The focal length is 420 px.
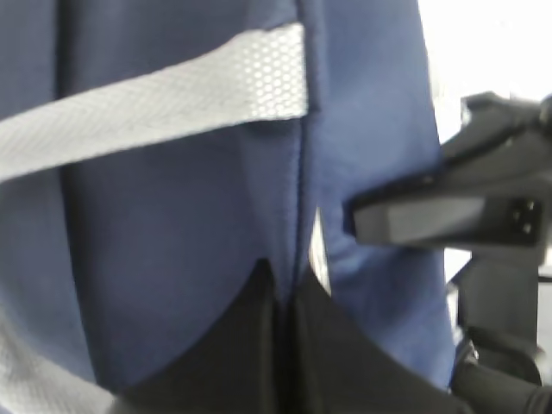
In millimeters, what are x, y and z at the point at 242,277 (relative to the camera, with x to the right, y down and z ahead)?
(-10, 26, 128)

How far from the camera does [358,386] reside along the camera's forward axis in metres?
0.061

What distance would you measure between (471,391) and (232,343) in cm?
55.0

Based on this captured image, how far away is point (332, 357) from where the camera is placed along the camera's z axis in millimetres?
71

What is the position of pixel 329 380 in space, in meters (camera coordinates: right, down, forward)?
(0.008, 0.028, 0.063)

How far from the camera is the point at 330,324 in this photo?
0.083m

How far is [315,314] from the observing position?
0.087 meters

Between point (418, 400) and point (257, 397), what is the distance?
22mm

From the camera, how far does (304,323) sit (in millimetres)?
84

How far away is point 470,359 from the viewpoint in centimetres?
59.4

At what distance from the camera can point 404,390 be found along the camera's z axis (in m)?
0.061

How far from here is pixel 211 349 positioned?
0.237 ft

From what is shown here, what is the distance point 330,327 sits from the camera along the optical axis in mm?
82

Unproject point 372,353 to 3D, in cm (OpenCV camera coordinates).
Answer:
(1.7, 2.8, 7.3)
